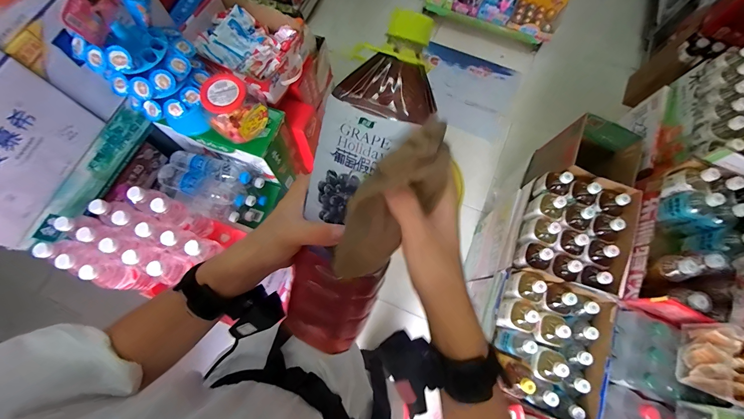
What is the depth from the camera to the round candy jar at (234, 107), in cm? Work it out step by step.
Edge pixels: (204, 81), (259, 134)
True span across the view: about 19.4 cm
Span in the image = sqrt((259 - 204)^2 + (134 - 81)^2) = 76 px
Focal length: about 310 px
Depth = focal length * true span / span in the image = 310 * 19.4 / 76 = 79.1 cm
